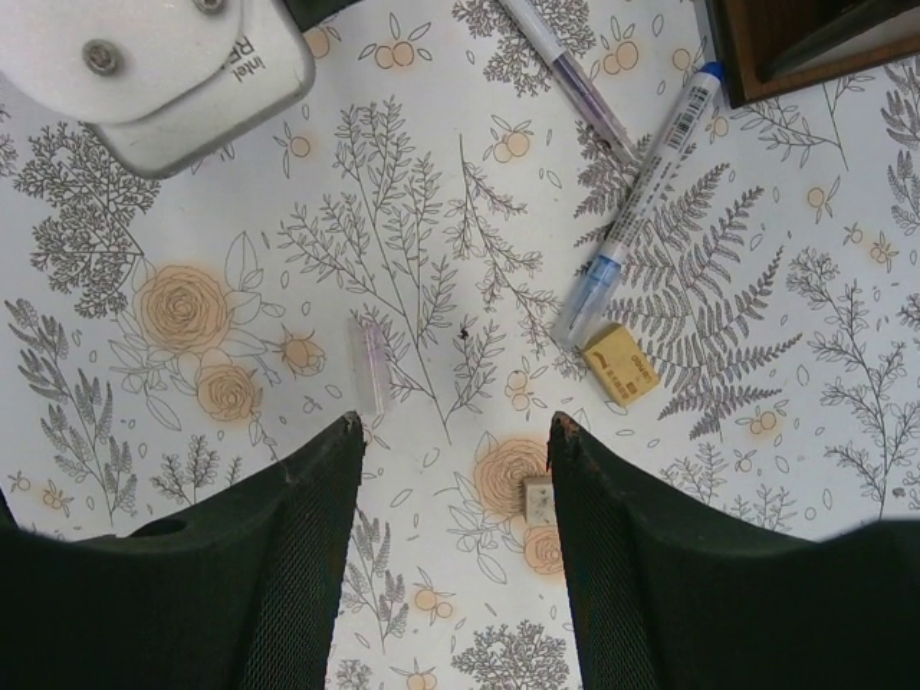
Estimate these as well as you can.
What is the maximum extent of the yellow block near 614,358? (Unit: m) No need to be exact. Tell me briefly. -> It's 0.03 m long.
Where along the depth axis is the yellow block near 614,358, counting from the camera? (Unit: m) No need to be exact. Tell me briefly. -> Close to 0.25 m.
Does the yellow block near 614,358 have a width larger than 0.009 m? (yes/no) -> Yes.
